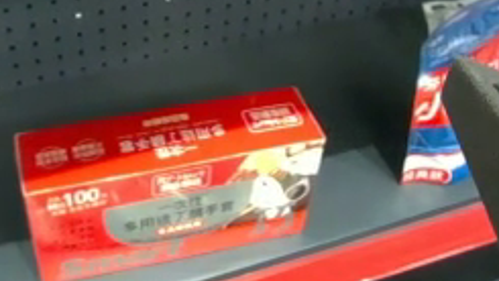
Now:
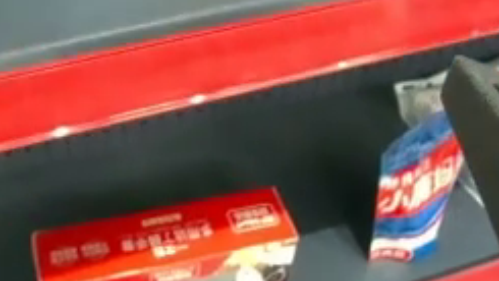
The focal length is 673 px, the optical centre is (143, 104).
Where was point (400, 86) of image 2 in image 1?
[428, 6]
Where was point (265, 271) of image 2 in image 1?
[286, 182]
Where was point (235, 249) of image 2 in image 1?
[252, 151]
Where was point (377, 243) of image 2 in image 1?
[411, 161]
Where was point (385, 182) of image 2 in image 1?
[424, 82]
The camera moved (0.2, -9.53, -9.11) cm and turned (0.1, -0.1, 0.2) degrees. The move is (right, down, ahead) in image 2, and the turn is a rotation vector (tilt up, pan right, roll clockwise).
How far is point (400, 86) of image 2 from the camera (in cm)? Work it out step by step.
In image 1: (428, 6)
Lens distortion: small
Corrected for the turn = (428, 6) rotated by (-0.1, 0.1, -0.2) degrees = (429, 6)
Disparity in y = 6 - 86 = -80 px
Pixels from centre = 6 - 104 = -98 px
Depth = (focal length * move down - pixels from centre * move ahead) / disparity = (673 * (-9.53) - (-98) * (-9.11)) / (-80) = (-6413.69 - 892.78) / (-80) = -7306.47 / (-80) = 91.3 cm
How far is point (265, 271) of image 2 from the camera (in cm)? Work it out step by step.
In image 1: (286, 182)
Lens distortion: small
Corrected for the turn = (286, 182) rotated by (-0.1, 0.1, -0.2) degrees = (288, 183)
Disparity in y = 183 - 271 = -88 px
Pixels from centre = 183 - 104 = 79 px
Depth = (focal length * move down - pixels from centre * move ahead) / disparity = (673 * (-9.53) - 79 * (-9.11)) / (-88) = (-6413.69 - (-719.69)) / (-88) = -5694 / (-88) = 64.7 cm
